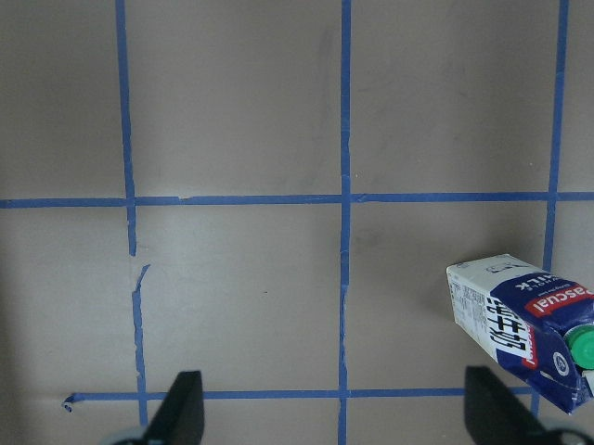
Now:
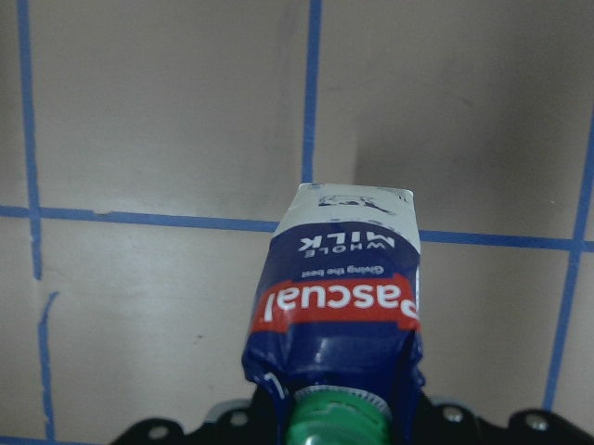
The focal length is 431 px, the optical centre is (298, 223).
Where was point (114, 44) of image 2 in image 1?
[192, 65]
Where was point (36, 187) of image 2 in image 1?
[131, 181]
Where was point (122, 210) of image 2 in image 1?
[201, 195]
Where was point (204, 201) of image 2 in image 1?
[266, 183]
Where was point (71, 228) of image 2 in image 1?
[160, 212]
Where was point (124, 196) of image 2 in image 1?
[203, 183]
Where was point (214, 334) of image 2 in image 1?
[278, 289]
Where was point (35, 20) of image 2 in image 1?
[130, 51]
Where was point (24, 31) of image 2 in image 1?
[121, 59]
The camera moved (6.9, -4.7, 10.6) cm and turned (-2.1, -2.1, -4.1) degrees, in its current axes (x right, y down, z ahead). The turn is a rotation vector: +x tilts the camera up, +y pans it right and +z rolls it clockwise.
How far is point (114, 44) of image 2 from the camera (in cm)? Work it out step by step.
In image 1: (192, 65)
Lens distortion: small
With the camera's turn undone = (192, 65) rotated by (2.1, 2.1, 4.1) degrees = (219, 41)
Disparity in x = 219 − 114 = 105 px
Pixels from centre = 219 − 298 = -79 px
Depth = (focal length × move right − pixels from centre × move ahead) / disparity = (431 × 6.9 − (-79) × 10.6) / 105 = (2973.9 − (-837.4)) / 105 = 3811.3 / 105 = 36.3 cm
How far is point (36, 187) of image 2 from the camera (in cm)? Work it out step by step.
In image 1: (131, 181)
Lens distortion: small
With the camera's turn undone = (131, 181) rotated by (2.1, 2.1, 4.1) degrees = (152, 154)
Disparity in x = 152 − 36 = 116 px
Pixels from centre = 152 − 298 = -146 px
Depth = (focal length × move right − pixels from centre × move ahead) / disparity = (431 × 6.9 − (-146) × 10.6) / 116 = (2973.9 − (-1547.6)) / 116 = 4521.5 / 116 = 39.0 cm
